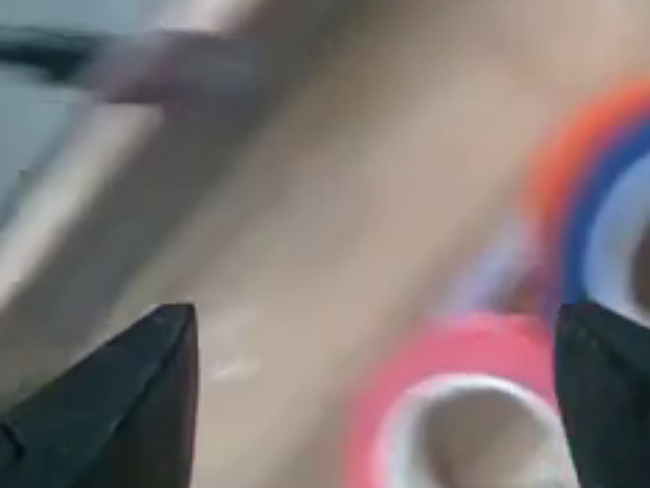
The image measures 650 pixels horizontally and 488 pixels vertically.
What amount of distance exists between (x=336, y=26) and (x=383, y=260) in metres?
0.061

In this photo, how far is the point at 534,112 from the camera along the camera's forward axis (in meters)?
0.213

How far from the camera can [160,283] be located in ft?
0.838

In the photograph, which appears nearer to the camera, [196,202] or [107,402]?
[107,402]

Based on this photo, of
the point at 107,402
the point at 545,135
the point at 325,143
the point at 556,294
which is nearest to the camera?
the point at 107,402

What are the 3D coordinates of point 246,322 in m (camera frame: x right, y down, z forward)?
(-0.021, 0.021, 0.246)

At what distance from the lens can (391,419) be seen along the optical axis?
21.1 cm

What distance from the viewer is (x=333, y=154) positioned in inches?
9.16

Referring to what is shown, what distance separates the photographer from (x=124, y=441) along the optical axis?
75mm

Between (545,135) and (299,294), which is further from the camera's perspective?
(299,294)

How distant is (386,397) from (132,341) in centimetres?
12.5

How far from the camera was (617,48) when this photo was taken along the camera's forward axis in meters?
0.205

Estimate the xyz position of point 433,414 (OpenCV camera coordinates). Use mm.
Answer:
(26, 41, 225)

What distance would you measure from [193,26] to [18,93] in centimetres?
116.2

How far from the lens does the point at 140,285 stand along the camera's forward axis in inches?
10.14

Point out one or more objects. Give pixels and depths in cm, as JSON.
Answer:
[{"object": "purple roll", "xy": [500, 271], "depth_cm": 21.9}, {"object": "pink roll", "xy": [481, 461], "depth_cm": 22.5}]

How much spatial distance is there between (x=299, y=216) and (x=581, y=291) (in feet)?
0.299

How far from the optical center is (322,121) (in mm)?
233
